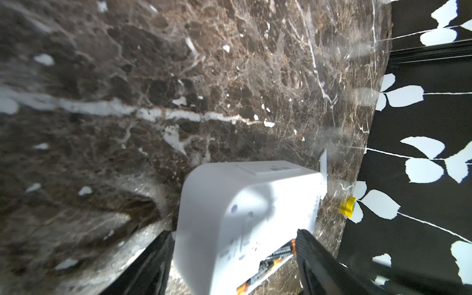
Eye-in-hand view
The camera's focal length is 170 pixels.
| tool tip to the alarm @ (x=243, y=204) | 0.024 m |
